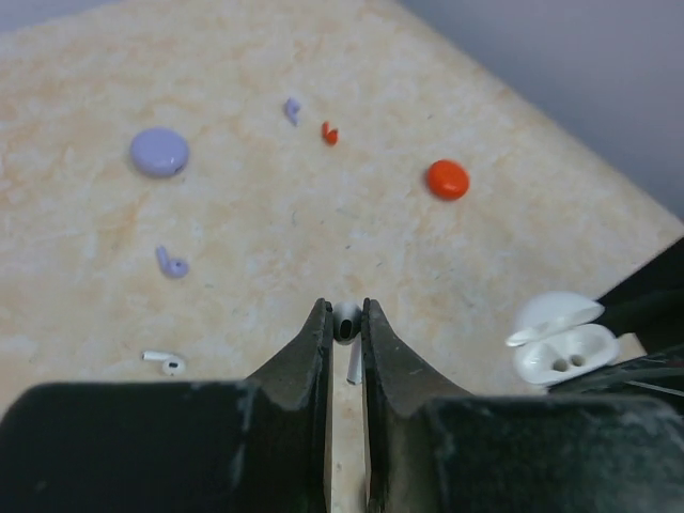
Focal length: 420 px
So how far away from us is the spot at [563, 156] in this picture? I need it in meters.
Around 0.571 m
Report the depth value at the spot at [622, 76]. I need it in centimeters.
Around 56.2 cm
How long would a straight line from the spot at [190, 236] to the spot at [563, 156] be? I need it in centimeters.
Around 49.7 cm
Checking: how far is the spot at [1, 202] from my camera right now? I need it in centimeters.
Around 33.2 cm
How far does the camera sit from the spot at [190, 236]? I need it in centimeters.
Around 36.3 cm
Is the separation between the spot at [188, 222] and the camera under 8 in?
No
